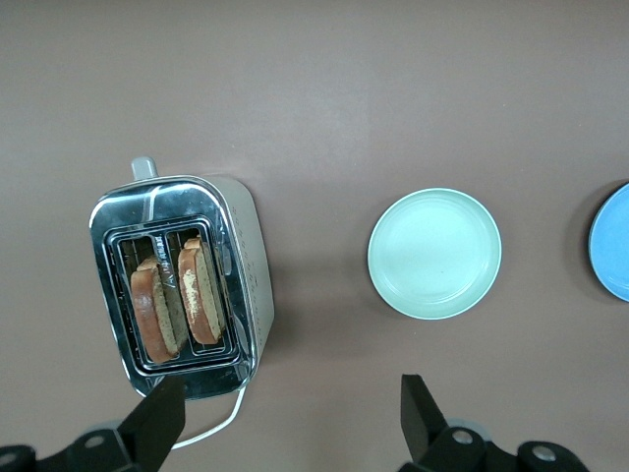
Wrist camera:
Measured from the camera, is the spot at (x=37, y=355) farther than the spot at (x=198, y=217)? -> yes
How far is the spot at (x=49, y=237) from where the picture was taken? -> roughly 58.2 centimeters
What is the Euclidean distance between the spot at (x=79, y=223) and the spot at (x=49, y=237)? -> roughly 5.3 centimeters
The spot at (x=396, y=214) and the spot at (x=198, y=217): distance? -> roughly 29.8 centimeters
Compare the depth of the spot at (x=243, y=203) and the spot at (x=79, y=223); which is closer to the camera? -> the spot at (x=243, y=203)
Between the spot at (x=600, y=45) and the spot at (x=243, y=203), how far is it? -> roughly 54.8 centimeters
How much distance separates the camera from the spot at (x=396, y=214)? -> roughly 56.8 centimeters
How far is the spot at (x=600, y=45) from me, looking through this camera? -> roughly 53.6 centimeters
